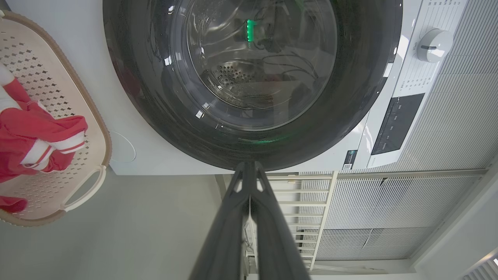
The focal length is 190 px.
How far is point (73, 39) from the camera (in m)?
0.33
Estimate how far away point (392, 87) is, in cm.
37.1
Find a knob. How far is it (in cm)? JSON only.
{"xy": [436, 42], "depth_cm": 31.5}
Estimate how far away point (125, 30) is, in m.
0.29
